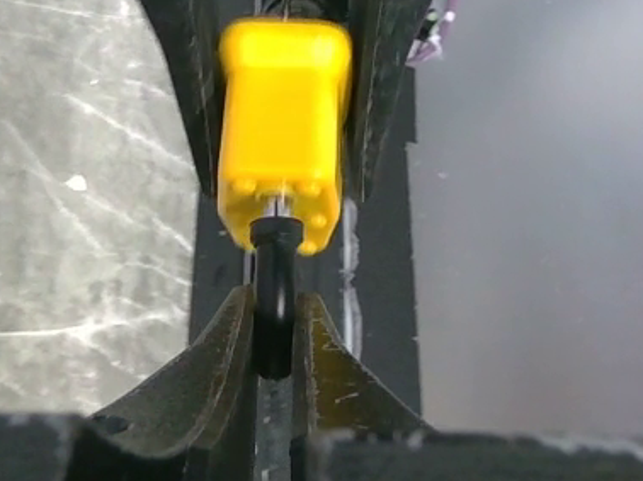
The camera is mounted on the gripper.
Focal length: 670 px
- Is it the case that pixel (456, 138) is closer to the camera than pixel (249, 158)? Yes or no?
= No
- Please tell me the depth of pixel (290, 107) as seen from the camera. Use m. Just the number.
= 0.127
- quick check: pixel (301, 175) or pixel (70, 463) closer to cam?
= pixel (70, 463)
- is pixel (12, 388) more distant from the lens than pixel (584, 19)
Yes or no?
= No
